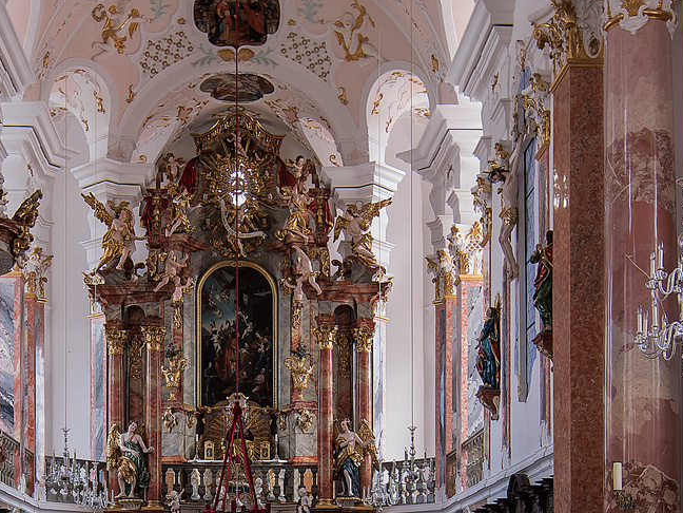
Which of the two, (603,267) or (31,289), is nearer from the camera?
(603,267)

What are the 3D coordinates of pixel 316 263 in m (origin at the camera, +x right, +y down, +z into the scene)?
(-0.40, 0.11, 26.73)

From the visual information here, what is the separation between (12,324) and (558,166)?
437 inches

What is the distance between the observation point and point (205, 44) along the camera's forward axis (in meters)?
26.4

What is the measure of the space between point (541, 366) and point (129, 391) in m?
11.5

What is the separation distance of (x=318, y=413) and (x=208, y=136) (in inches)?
188

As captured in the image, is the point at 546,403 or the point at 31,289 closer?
the point at 546,403

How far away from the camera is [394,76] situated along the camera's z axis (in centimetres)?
2632

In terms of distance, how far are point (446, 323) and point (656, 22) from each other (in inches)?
474

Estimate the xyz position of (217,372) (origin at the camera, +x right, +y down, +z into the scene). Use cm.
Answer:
(-196, 183, 2674)

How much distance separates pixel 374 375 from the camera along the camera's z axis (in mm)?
27145

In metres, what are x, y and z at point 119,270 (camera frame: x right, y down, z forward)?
(-3.52, 0.23, 26.72)

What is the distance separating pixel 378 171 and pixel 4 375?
25.2ft

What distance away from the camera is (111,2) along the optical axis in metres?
24.7

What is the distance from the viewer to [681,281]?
1014 centimetres

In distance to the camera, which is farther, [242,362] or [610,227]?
[242,362]

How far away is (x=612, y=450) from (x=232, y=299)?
48.7 feet

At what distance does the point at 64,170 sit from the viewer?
2669 centimetres

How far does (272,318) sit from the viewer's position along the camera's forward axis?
2691 cm

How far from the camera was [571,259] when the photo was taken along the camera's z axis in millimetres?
13764

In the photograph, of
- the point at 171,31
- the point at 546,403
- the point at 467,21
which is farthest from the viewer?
the point at 171,31

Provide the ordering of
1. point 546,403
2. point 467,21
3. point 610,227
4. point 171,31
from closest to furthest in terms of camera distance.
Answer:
1. point 610,227
2. point 546,403
3. point 467,21
4. point 171,31

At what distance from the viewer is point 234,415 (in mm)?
21663
